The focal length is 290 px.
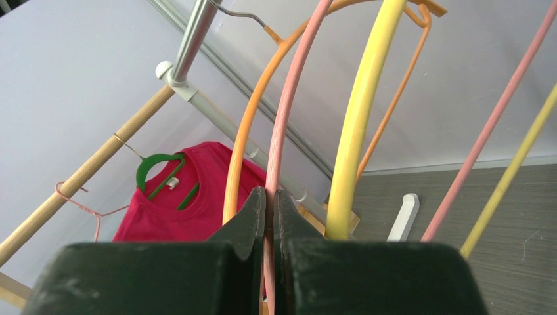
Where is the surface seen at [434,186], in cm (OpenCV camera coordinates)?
(35.8, 5.6, 63.3)

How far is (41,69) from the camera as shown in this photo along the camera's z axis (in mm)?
650

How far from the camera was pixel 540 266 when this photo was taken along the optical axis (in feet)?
1.304

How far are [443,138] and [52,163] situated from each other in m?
0.882

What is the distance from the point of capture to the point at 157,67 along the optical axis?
1.306 ft

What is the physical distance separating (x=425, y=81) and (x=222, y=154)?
50.7 centimetres

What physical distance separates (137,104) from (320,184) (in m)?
0.634

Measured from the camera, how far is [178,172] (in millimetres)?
660

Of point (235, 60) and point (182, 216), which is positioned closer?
point (182, 216)

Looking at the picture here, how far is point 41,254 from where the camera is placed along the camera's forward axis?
0.627 meters

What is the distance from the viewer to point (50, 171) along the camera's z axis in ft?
2.111

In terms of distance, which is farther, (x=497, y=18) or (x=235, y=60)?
(x=235, y=60)

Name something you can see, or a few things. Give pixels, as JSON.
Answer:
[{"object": "thin pink hanger", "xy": [288, 98]}, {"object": "yellow hanger", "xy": [366, 86]}]

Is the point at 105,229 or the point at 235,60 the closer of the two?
the point at 105,229

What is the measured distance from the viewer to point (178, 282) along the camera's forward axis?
0.103 ft

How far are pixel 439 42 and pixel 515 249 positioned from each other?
35.0 centimetres

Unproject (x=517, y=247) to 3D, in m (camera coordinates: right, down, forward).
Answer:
(0.373, 0.133, 0.432)

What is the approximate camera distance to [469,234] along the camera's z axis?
495 millimetres
